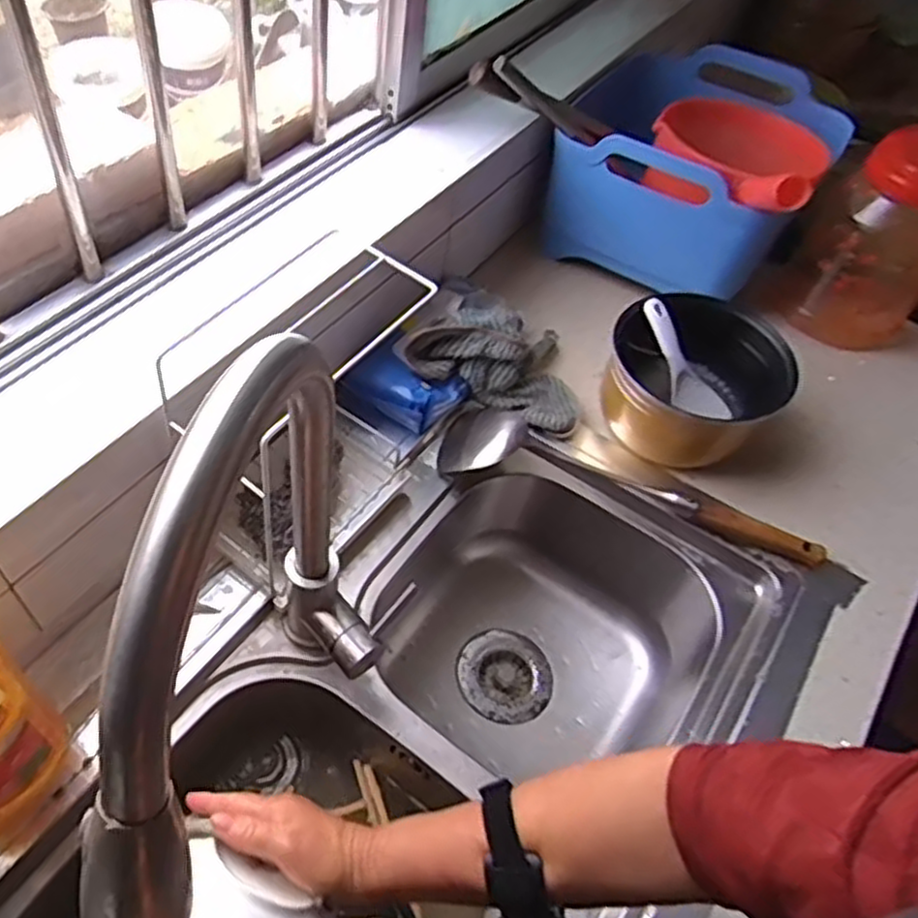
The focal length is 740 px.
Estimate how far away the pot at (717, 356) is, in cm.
79.0
